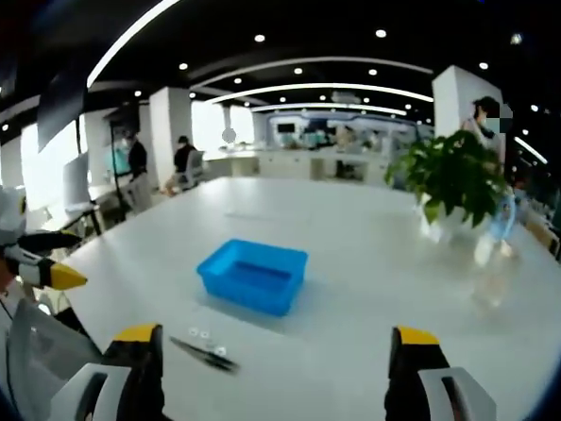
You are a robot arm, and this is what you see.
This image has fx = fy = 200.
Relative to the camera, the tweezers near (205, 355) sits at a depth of 20.0 centimetres.
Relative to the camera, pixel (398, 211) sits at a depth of 58.7 centimetres.
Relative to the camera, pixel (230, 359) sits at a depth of 19.9 centimetres.
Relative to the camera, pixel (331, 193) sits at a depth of 74.6 centimetres.
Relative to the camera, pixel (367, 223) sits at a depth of 52.3 centimetres.
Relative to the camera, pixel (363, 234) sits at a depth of 47.1 centimetres.
